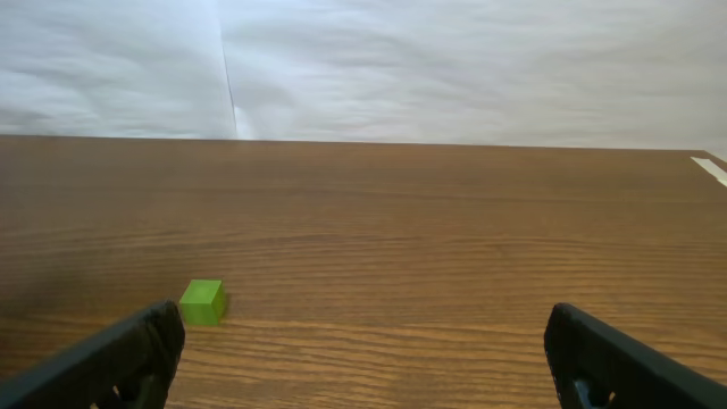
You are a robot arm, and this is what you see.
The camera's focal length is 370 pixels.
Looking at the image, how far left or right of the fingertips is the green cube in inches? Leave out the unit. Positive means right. -5.2
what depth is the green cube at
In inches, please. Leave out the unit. 11.9
